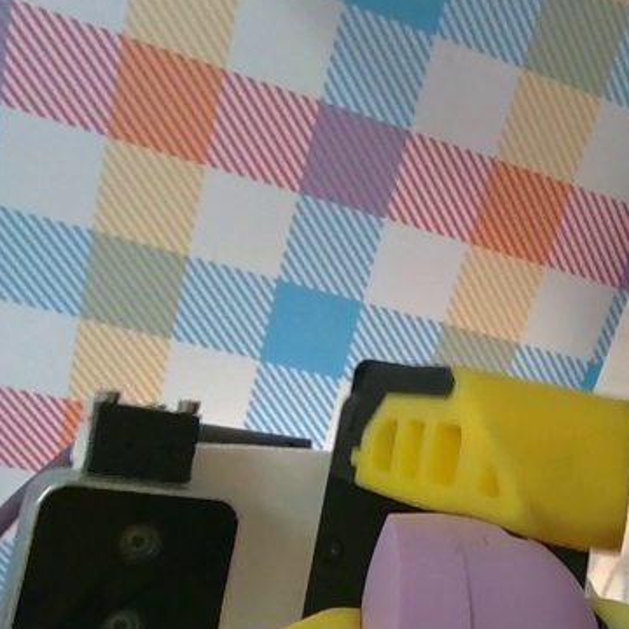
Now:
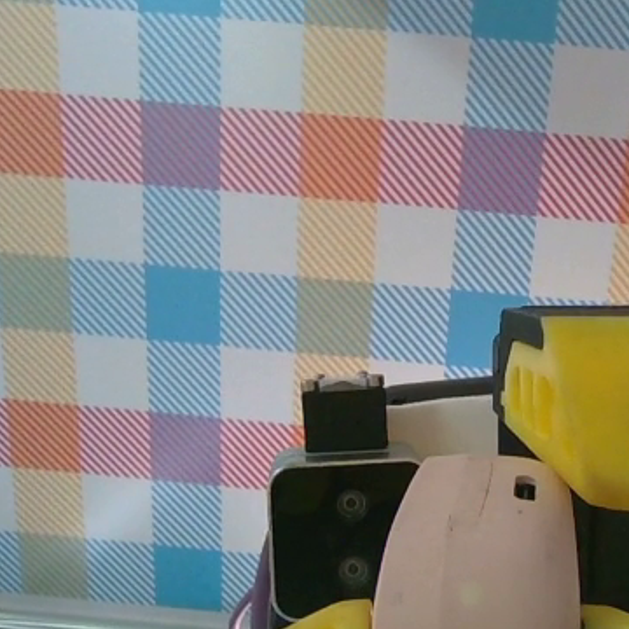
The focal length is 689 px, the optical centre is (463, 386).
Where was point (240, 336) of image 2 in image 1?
[8, 287]
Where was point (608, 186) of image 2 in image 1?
[466, 202]
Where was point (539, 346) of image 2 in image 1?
moved
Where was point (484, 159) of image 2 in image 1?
[338, 144]
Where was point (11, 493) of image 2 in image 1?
out of view
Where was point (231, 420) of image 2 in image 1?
out of view
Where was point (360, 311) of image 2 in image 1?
[167, 285]
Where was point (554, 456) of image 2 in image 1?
moved
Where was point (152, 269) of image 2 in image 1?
out of view
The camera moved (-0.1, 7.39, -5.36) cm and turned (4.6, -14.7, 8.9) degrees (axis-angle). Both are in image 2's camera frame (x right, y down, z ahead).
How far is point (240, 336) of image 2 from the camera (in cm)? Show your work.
Same point in image 1: (8, 287)
Lens distortion: small
Corrected for the turn = (8, 287) rotated by (-4.6, 14.7, -8.9) degrees = (226, 401)
Parallax in y = 401 - 336 = 65 px
Pixels from centre = 401 - 386 = 15 px
Depth = (focal length * move down - pixels from centre * move ahead) / parallax = (689 * 7.39 - 15 * (-5.36)) / 65 = (5091.71 - (-80.4)) / 65 = 5172.11 / 65 = 79.6 cm
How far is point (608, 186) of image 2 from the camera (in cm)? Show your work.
Same point in image 1: (466, 202)
Lens distortion: small
Corrected for the turn = (466, 202) rotated by (-4.6, 14.7, -8.9) degrees = (619, 244)
Parallax in y = 244 - 186 = 58 px
Pixels from centre = 244 - 386 = -142 px
Depth = (focal length * move down - pixels from centre * move ahead) / parallax = (689 * 7.39 - (-142) * (-5.36)) / 58 = (5091.71 - 761.12) / 58 = 4330.59 / 58 = 74.7 cm
